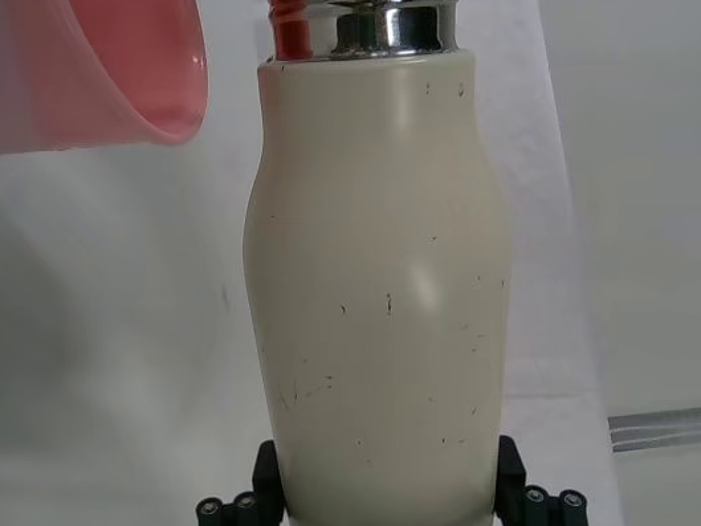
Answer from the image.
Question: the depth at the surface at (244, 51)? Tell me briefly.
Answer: It's roughly 47.1 centimeters from the lens.

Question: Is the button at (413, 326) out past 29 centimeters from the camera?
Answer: This image doesn't seem to have a button in it.

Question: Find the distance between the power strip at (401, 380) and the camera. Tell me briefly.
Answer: This image doesn't seem to have a power strip in it.

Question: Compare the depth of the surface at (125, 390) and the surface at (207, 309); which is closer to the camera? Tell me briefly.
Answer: The surface at (125, 390), by the look of it.

